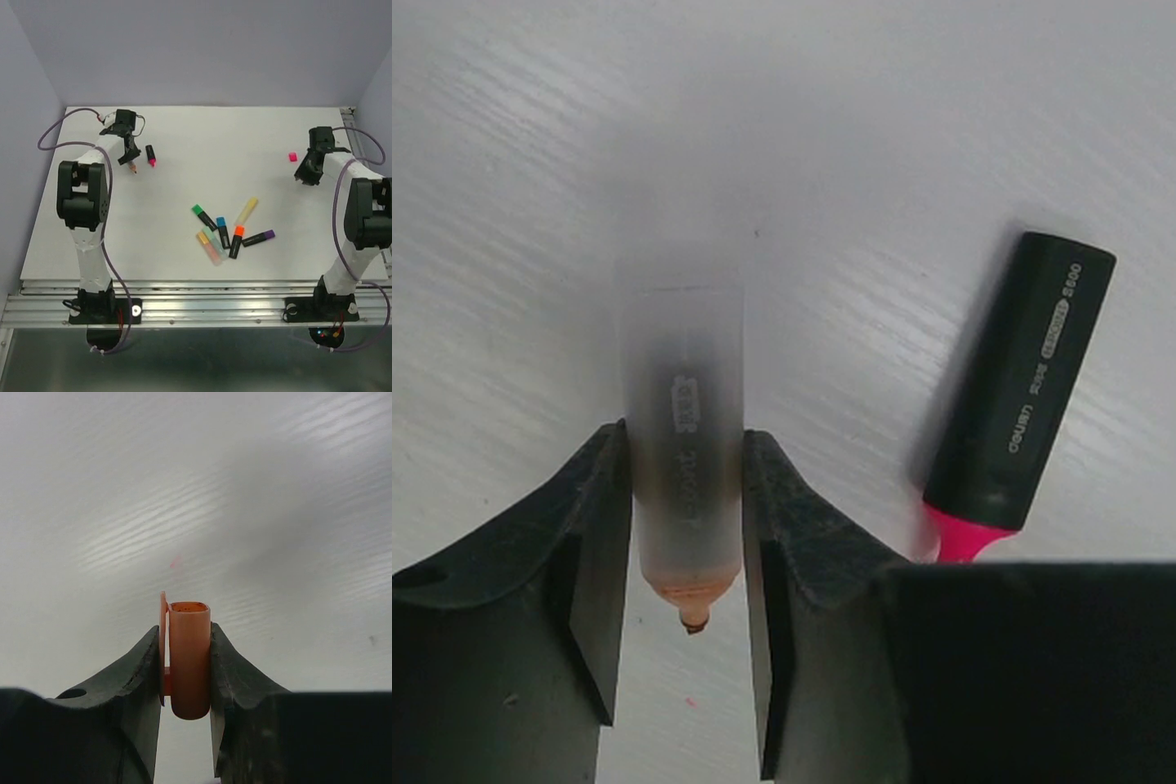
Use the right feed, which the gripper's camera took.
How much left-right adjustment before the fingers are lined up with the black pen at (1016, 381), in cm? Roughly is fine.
right: 8

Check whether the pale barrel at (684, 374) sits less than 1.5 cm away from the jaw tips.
no

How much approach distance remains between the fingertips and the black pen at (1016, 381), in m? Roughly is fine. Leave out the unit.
0.02

